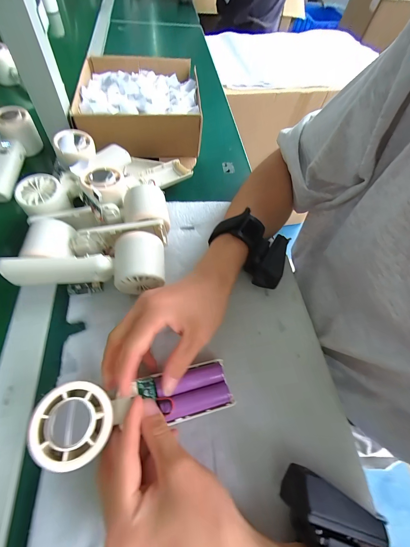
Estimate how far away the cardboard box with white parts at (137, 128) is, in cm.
43.6
